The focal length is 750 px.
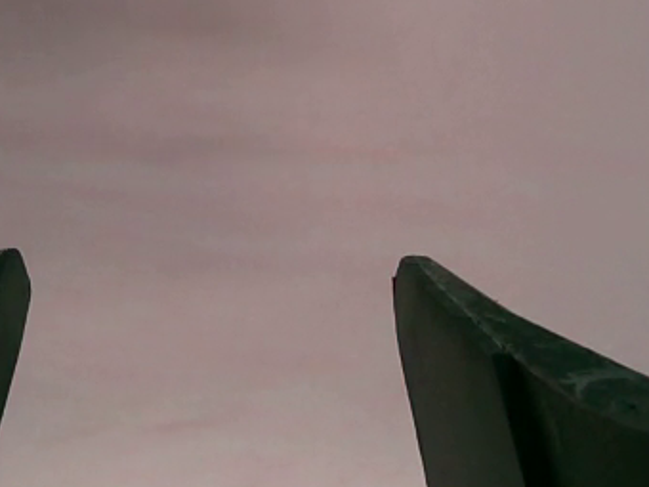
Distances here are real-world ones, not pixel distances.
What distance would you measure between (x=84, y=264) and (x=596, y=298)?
6.83 inches

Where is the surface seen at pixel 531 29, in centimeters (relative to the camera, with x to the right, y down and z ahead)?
(5.9, -6.1, 21.9)

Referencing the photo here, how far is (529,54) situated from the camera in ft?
0.729

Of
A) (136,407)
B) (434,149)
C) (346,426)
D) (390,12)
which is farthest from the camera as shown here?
(346,426)

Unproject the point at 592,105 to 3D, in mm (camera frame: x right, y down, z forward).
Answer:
(81, -42, 235)

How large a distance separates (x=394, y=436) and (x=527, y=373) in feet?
0.658

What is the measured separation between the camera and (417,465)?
0.293 meters

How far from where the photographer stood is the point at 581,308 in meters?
0.274

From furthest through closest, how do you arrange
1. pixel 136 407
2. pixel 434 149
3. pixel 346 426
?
pixel 346 426 > pixel 136 407 > pixel 434 149

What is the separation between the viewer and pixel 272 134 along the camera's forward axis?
0.705 feet

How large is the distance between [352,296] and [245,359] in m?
0.041

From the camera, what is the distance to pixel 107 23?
0.619 feet

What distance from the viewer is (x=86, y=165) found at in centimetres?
20.6

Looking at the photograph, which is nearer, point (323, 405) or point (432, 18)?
point (432, 18)

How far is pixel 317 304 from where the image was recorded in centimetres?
24.8

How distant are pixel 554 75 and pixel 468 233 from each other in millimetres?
55

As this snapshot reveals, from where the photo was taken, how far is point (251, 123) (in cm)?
21.2

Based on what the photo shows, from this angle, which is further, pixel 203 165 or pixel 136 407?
pixel 136 407

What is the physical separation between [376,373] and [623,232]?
0.095 meters

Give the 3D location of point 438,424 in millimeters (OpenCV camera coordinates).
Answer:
(18, 29, 124)

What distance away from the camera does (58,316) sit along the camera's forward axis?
22.8 cm

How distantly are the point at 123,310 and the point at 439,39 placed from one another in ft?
0.411

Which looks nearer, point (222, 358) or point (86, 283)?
point (86, 283)
